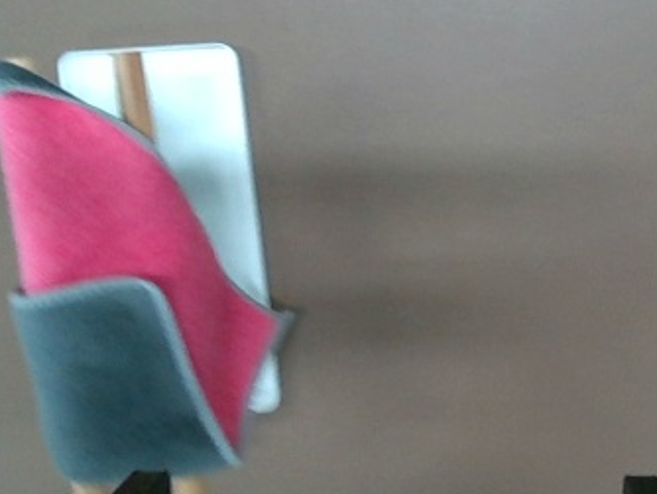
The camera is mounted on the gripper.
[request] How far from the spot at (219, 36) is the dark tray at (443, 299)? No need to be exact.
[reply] I can't find the dark tray in this picture.
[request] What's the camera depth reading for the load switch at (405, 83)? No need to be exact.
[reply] No load switch in view, so I can't say.
